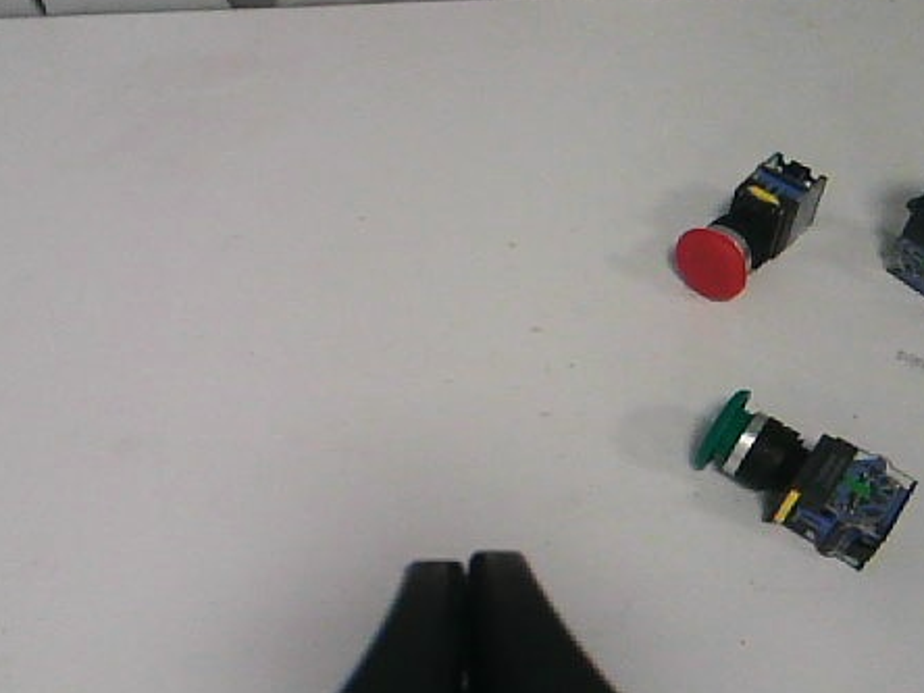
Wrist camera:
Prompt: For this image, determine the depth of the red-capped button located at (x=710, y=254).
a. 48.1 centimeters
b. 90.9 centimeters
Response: a

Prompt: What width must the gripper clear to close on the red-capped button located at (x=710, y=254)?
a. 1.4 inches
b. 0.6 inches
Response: a

